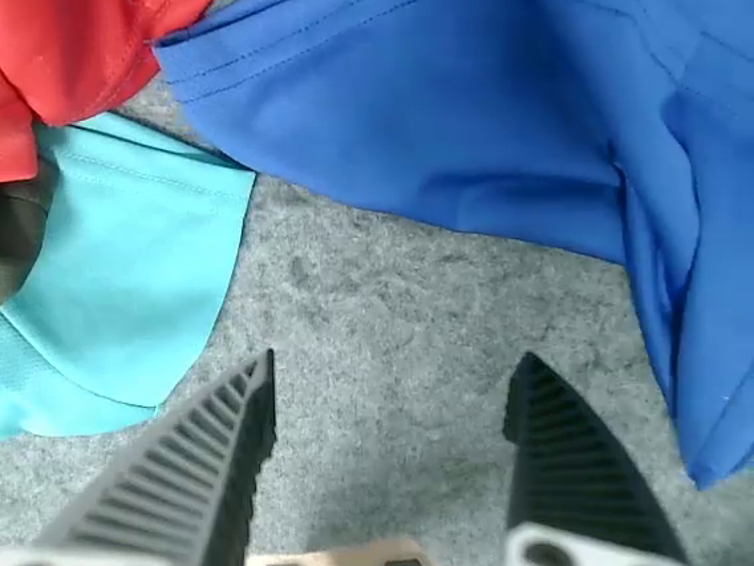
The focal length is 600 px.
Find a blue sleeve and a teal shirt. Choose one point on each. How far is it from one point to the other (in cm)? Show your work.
Blue sleeve: pixel (409, 124), depth ≈ 21.7 cm
Teal shirt: pixel (104, 295), depth ≈ 22.0 cm
Gap across the image ≈ 12.8 cm
Depth gap = 22.0 - 21.7 = 0.3 cm
Total distance = √(gap across the image² + depth gap²) = √(12.8² + 0.3²) = 12.8 cm
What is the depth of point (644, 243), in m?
0.218
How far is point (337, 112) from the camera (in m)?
0.215
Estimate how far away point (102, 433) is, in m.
0.243
